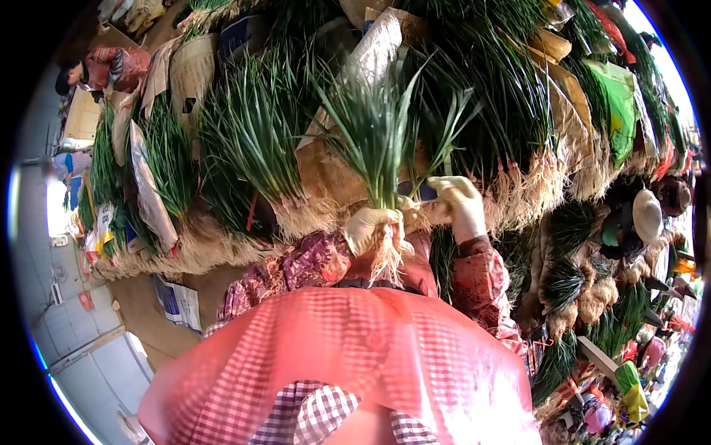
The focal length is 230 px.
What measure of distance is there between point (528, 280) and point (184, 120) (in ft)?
6.664

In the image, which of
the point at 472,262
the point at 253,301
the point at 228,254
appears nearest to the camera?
the point at 253,301

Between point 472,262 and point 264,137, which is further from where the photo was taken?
point 264,137

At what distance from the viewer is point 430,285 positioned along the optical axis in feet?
1.728

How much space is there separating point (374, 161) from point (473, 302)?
0.295 meters

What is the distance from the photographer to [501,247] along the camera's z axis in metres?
1.117

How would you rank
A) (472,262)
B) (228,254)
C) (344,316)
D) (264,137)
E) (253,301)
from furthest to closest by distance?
(228,254)
(264,137)
(472,262)
(253,301)
(344,316)

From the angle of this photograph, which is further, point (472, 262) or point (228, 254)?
point (228, 254)

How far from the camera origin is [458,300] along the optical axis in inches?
14.46

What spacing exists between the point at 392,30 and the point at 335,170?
39.7 centimetres

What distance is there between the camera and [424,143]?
52.2 centimetres

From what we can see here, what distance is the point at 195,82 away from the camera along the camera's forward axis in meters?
0.516

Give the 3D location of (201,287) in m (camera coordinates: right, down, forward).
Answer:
(-1.319, 0.539, 1.447)

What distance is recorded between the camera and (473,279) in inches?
12.99

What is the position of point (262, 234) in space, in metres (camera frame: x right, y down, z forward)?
(-0.313, 0.041, 0.661)

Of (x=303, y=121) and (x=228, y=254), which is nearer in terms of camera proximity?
(x=303, y=121)

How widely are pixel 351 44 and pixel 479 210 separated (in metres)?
0.530

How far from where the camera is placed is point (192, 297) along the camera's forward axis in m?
1.473

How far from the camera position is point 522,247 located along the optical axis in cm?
119.7

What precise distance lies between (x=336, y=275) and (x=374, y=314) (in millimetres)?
148

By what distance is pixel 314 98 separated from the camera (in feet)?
1.535

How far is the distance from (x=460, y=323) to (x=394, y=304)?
0.279 feet

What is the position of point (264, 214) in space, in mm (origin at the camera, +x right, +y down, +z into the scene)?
(-274, -20, 588)
